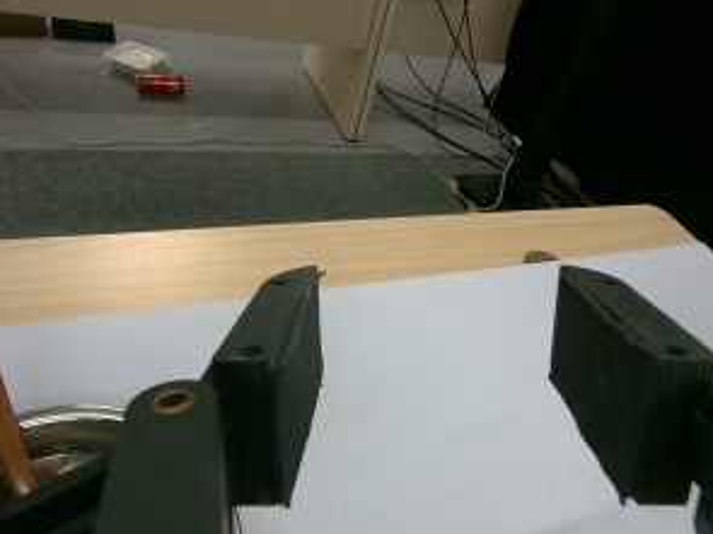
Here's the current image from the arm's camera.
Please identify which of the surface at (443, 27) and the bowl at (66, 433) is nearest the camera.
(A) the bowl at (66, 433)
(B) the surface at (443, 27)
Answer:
(A)
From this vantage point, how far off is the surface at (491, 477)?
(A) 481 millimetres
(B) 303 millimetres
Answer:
(B)
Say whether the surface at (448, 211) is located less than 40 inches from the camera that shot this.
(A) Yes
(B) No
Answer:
(B)
